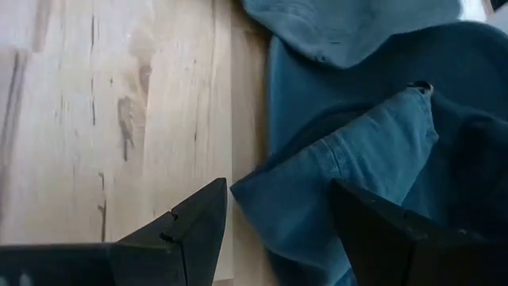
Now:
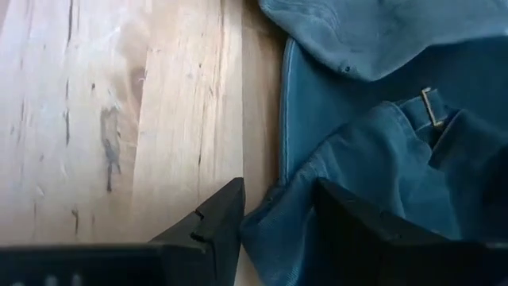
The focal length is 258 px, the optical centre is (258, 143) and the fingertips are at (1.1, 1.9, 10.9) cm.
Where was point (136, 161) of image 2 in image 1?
[145, 138]
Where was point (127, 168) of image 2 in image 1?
[138, 143]
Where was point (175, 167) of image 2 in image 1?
[175, 144]
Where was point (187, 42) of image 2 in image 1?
[184, 43]
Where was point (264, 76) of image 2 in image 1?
[251, 69]
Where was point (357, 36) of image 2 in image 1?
[336, 30]
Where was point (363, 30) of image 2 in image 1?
[341, 24]
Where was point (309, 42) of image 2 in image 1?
[288, 37]
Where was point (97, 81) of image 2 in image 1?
[114, 77]
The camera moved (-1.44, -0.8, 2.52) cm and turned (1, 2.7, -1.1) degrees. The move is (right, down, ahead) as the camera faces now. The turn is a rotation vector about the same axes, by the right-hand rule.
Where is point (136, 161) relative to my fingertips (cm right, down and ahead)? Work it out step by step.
Same point in image 1: (145, 138)
Lens distortion: small
Corrected for the turn = (145, 138) rotated by (-1, -2.7, 1.1) degrees = (130, 140)
Disparity in y = 140 - 161 = -21 px
Pixels from centre = 140 - 143 = -3 px
Depth = (focal length × move down - pixels from centre × move ahead) / disparity = (258 × (-0.8) - (-3) × 2.52) / (-21) = (-206.4 - (-7.56)) / (-21) = -198.84 / (-21) = 9.5 cm
Right of the camera = (x - centre x) × depth / focal length = (136 - 258) × 9.5 / 258 = -4.5 cm
Down from the camera = (y - centre y) × depth / focal length = (161 - 143) × 9.5 / 258 = 0.7 cm
From the fingertips = (right, down, depth) - fingertips = (-4.5, 0.7, 9.5) - (1.1, 1.9, 10.9) = (-5.6, -1.2, -1.4) cm
Between the fingers? no
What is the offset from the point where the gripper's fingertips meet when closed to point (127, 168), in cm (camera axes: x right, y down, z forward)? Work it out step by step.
Same point in image 1: (138, 143)
Lens distortion: small
Corrected for the turn = (138, 143) rotated by (-1, -2.7, 1.1) degrees = (123, 145)
Disparity in y = 145 - 168 = -23 px
Pixels from centre = 145 - 143 = 2 px
Depth = (focal length × move down - pixels from centre × move ahead) / disparity = (258 × (-0.8) - 2 × 2.52) / (-23) = (-206.4 - 5.04) / (-23) = -211.44 / (-23) = 9.2 cm
Right of the camera = (x - centre x) × depth / focal length = (127 - 258) × 9.2 / 258 = -4.7 cm
Down from the camera = (y - centre y) × depth / focal length = (168 - 143) × 9.2 / 258 = 0.9 cm
From the fingertips = (right, down, depth) - fingertips = (-4.7, 0.9, 9.2) - (1.1, 1.9, 10.9) = (-5.8, -1.0, -1.7) cm
Between the fingers? no
